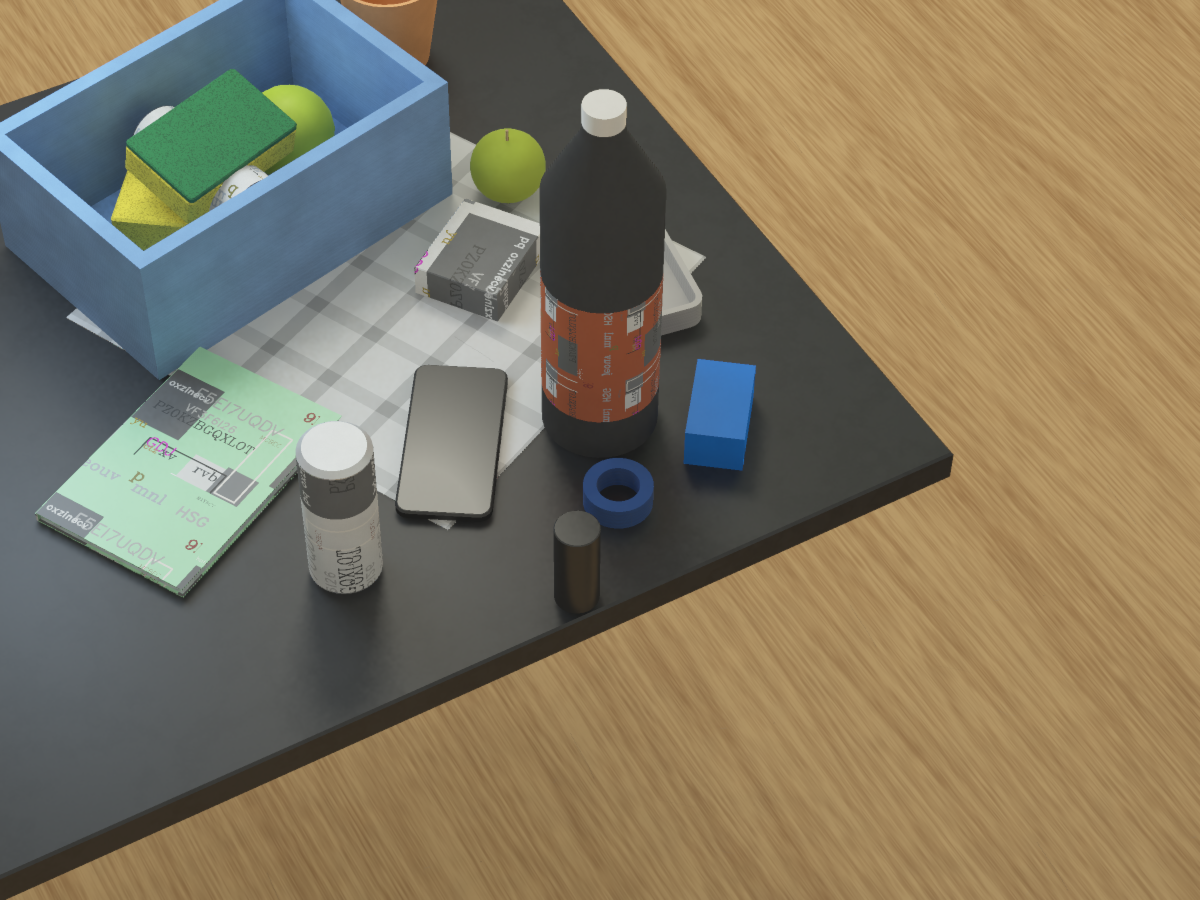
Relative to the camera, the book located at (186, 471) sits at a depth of 6.4 ft.
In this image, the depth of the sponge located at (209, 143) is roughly 6.8 ft.
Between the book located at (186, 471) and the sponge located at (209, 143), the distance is 0.9 ft.
